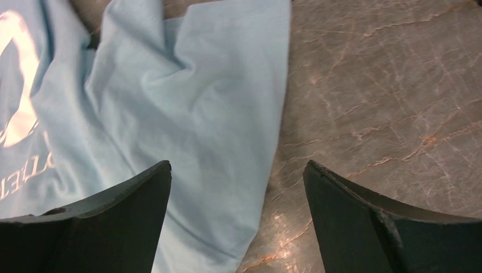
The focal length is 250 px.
In the pointing direction, the distance still to close between the jaws and the light blue T-shirt near (171, 96) is 7 centimetres.
Relative to my fingers, the light blue T-shirt near (171, 96) is on my left.
